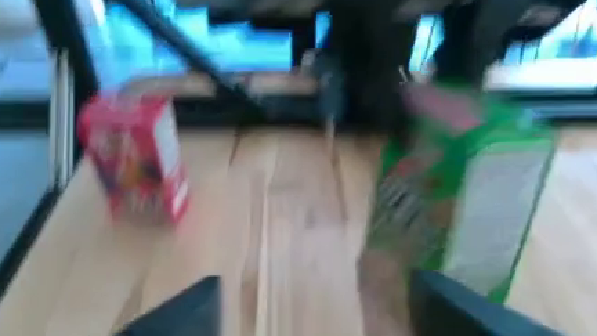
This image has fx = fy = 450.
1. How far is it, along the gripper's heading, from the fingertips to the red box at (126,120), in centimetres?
28.9
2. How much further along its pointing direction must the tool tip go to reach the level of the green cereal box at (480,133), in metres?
0.112
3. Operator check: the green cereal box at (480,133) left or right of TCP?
right
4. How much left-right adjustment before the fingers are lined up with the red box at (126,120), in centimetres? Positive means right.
-13.8
